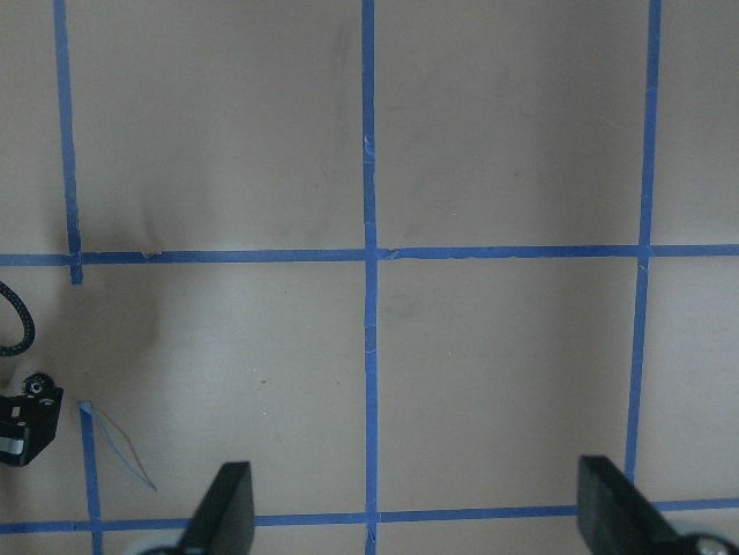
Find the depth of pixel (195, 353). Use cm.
46.1 cm.

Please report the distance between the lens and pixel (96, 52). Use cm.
42.5 cm.

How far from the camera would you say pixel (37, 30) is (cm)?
42.1 cm.

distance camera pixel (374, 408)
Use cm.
47.6 cm.

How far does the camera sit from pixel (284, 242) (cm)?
45.3 cm.

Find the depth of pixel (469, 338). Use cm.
47.2 cm.

